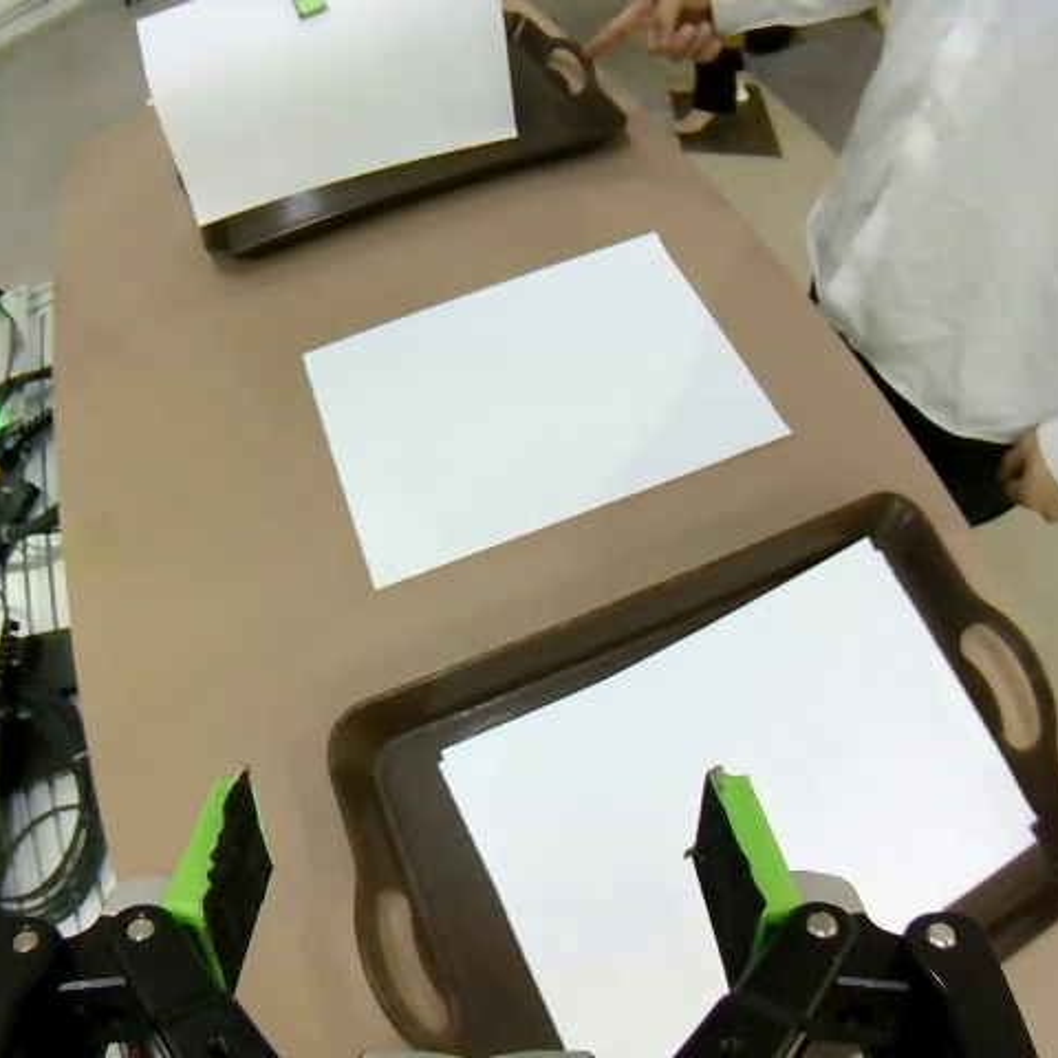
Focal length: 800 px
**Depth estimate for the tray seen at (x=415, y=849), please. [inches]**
16.6 in.

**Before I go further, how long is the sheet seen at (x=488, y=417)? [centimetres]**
29.4 cm.

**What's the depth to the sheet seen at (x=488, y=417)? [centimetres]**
54.3 cm.

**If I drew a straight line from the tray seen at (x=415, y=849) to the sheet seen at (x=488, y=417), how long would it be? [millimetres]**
288 mm.

